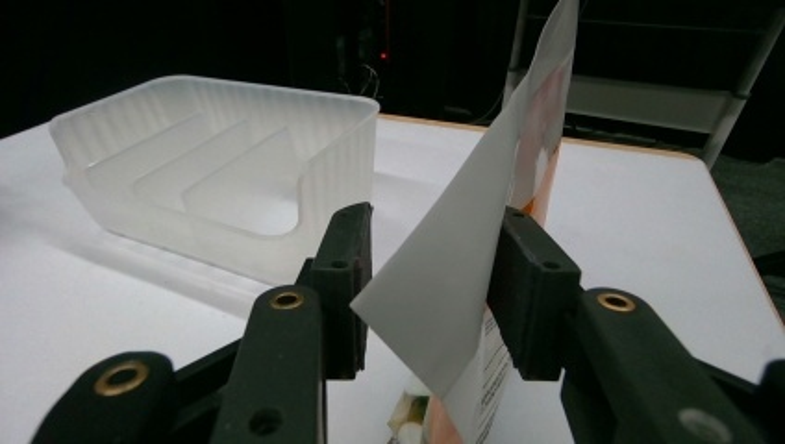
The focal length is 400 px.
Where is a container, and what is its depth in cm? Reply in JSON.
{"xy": [252, 189], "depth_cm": 34.0}
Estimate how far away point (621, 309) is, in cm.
6.7
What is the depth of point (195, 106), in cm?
39.5
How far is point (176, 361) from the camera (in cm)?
23.8
